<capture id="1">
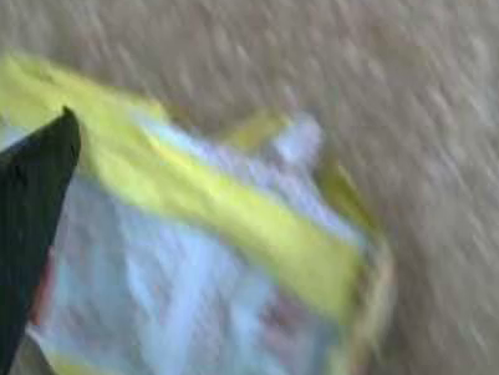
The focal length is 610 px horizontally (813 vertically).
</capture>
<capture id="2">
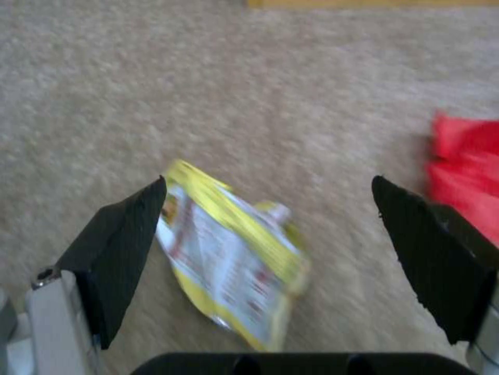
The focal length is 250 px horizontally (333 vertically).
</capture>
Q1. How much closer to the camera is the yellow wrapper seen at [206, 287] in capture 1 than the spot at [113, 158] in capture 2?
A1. 5.7 centimetres.

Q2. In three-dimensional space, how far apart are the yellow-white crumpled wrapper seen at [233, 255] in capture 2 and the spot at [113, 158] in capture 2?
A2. 11.2 centimetres.

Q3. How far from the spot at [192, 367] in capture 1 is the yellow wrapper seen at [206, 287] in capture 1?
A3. 1.3 centimetres.

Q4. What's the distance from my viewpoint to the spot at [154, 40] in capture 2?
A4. 23.8 centimetres.

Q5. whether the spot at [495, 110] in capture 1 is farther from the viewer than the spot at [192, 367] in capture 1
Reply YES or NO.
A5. YES.

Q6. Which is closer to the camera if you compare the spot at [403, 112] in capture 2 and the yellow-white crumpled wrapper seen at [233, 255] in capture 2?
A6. The yellow-white crumpled wrapper seen at [233, 255] in capture 2.

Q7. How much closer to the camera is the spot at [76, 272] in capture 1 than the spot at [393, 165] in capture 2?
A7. 7.0 centimetres.

